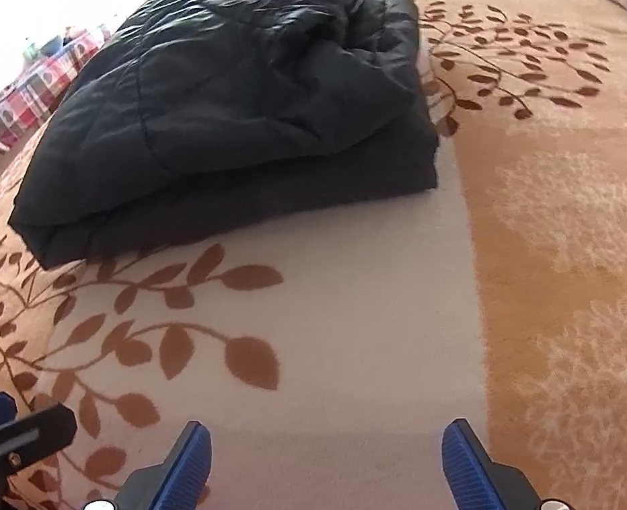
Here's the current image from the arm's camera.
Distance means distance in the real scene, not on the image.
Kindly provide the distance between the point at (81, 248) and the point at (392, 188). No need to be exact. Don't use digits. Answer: Twenty centimetres.
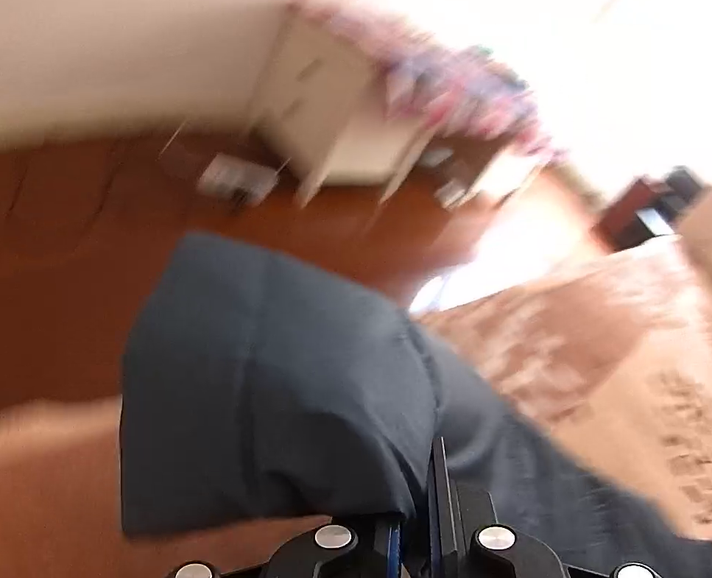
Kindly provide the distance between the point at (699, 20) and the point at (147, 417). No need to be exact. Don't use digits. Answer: Three hundred thirty-four centimetres.
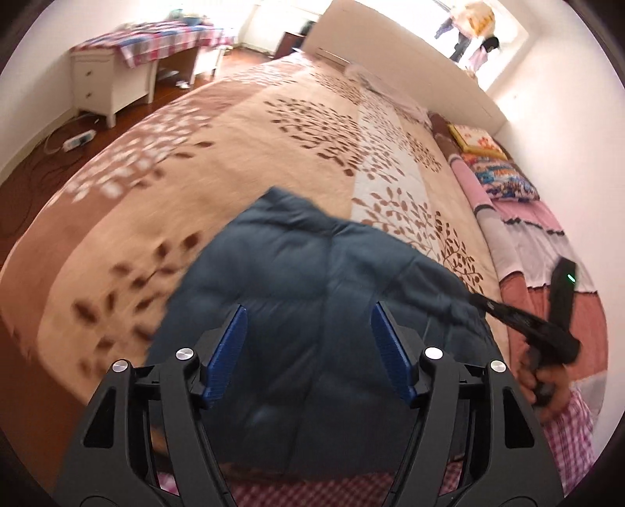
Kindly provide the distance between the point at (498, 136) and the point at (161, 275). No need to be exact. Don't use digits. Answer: Two hundred fifty centimetres.
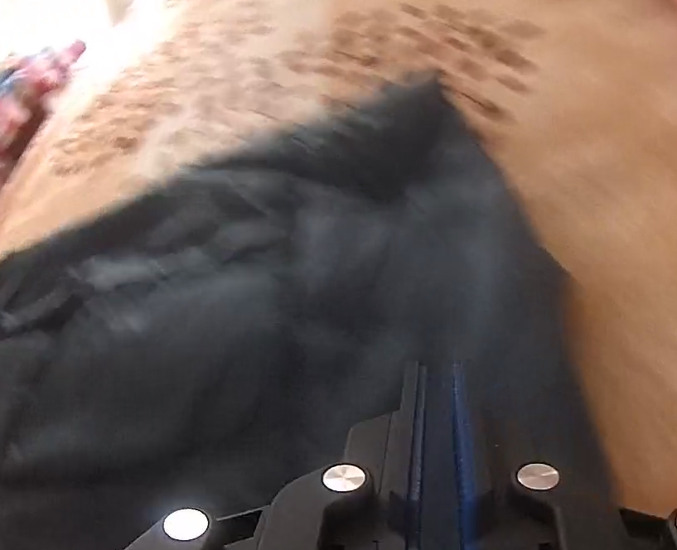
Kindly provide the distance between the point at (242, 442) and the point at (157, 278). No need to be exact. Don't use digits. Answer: Twelve centimetres.
